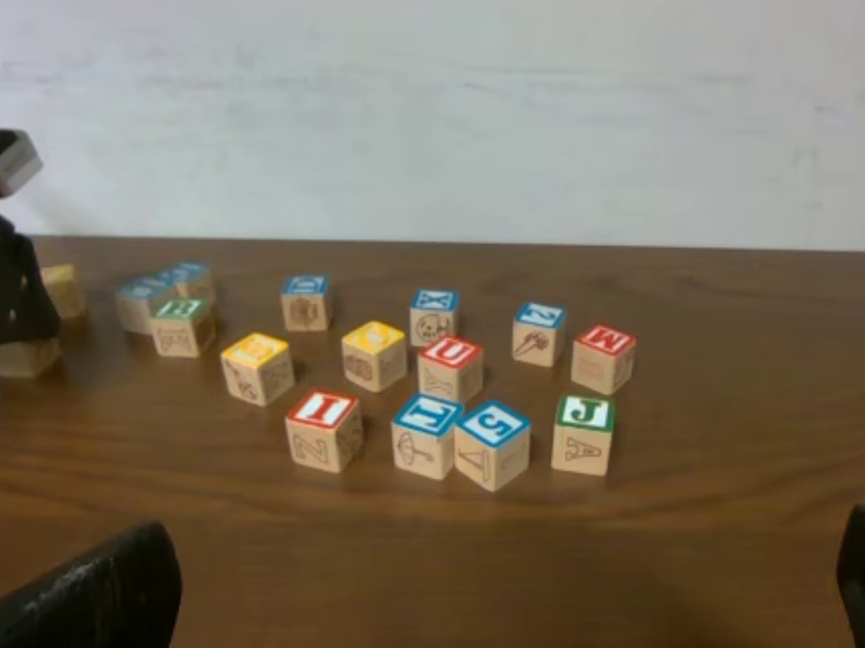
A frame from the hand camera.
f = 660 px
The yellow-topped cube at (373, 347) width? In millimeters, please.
39 mm

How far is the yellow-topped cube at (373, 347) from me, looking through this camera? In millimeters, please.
400 mm

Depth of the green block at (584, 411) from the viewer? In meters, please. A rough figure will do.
0.35 m

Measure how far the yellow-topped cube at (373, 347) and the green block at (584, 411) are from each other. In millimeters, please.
137 mm

